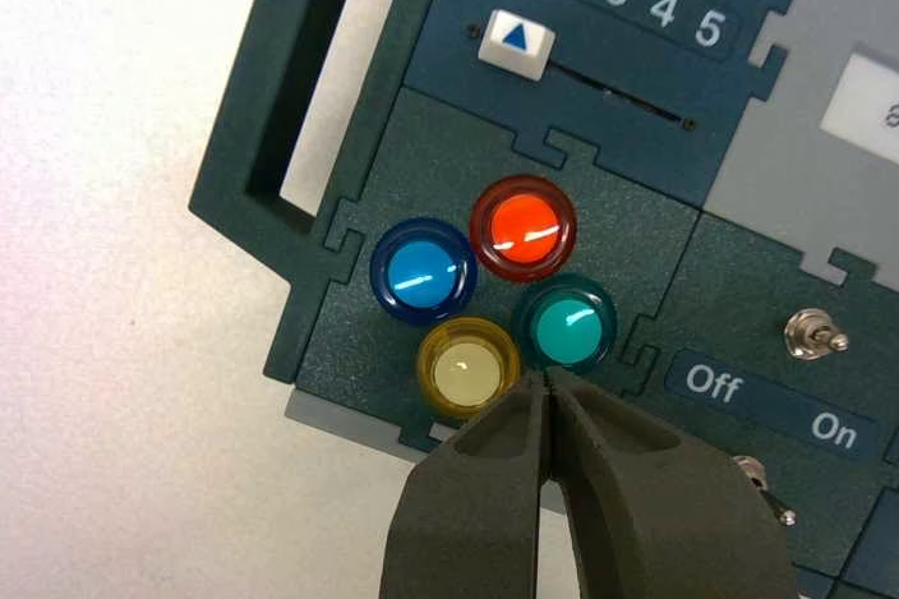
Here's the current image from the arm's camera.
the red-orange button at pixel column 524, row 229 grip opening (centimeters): 2.0
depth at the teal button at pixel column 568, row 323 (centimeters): 16.8
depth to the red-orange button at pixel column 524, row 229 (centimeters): 16.4
